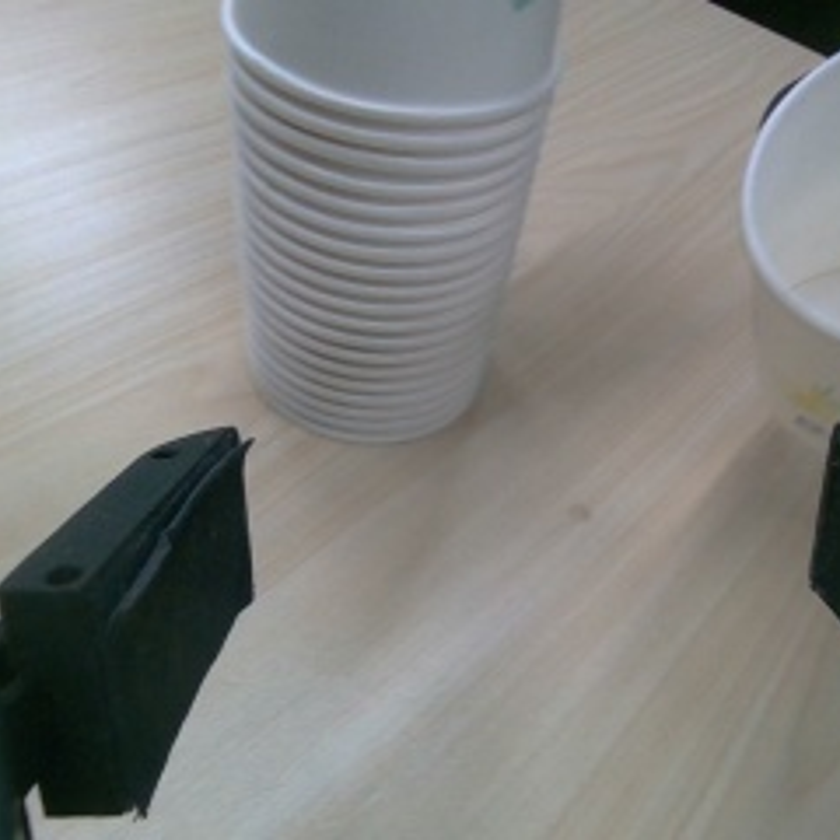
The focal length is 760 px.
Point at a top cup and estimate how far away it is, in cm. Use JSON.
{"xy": [383, 61], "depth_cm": 13.7}
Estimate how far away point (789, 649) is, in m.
0.197
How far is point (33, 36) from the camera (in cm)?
33.2
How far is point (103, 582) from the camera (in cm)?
6.6
